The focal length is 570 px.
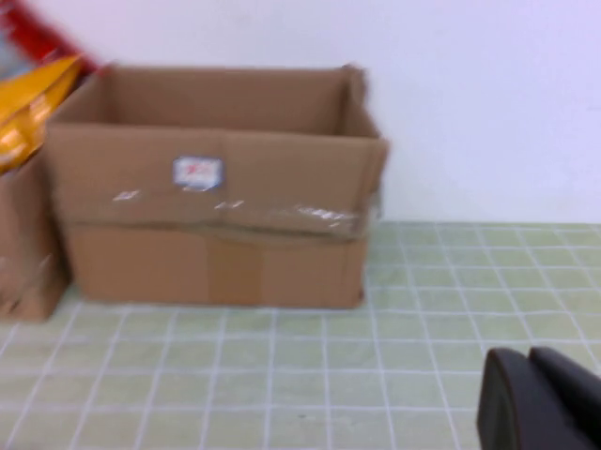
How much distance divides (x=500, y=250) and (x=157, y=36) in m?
0.462

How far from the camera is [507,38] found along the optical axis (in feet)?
2.040

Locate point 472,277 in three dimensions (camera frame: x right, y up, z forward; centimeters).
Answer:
(19.2, -4.3, 63.1)

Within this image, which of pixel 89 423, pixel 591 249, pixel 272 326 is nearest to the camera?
pixel 89 423

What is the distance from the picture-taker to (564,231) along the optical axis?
28.32 inches

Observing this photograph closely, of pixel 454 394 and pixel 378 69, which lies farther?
pixel 378 69

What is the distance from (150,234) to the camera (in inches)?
20.69

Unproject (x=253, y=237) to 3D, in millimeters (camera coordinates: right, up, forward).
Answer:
(-42, 0, 522)

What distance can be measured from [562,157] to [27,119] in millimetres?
588

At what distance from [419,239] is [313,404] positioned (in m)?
0.295

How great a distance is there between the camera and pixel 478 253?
26.46 inches

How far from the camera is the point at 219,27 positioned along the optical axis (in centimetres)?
61.9

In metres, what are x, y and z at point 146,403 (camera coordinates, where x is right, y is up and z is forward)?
(-0.125, -0.136, 0.471)

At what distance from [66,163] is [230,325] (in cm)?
20.9

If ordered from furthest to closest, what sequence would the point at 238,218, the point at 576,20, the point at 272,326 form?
1. the point at 576,20
2. the point at 272,326
3. the point at 238,218

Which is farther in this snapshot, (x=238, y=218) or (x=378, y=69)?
(x=378, y=69)

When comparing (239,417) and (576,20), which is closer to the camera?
(239,417)

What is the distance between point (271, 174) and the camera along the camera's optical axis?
1.574 feet

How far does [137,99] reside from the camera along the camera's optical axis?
0.652m

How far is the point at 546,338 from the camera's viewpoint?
0.547 m

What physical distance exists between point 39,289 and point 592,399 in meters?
0.529

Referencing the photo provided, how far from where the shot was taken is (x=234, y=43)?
62.8 centimetres

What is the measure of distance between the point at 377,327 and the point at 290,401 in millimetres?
126
